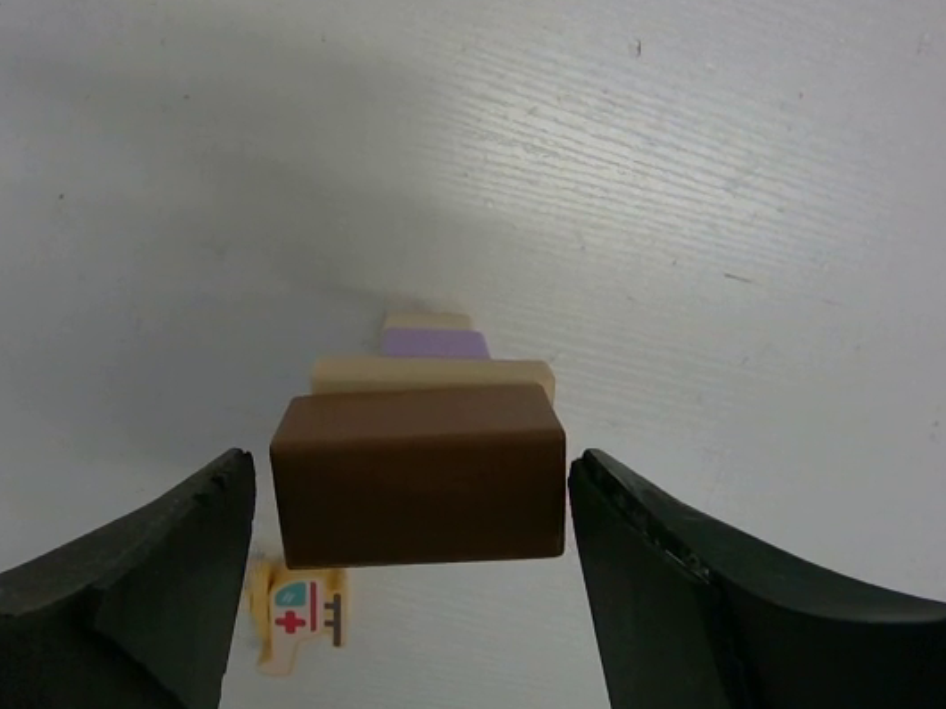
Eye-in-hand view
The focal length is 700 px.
how wide is the brown block located at (402, 477), more than 7 cm? Write 1 for yes and 0 for no.
=> 0
Estimate the distance from the camera to the brown block located at (402, 477). (Unit: cm) Number only.
=> 14.1
How long does the brown block located at (402, 477) measure from end to end in cm? Number only.
=> 5.8
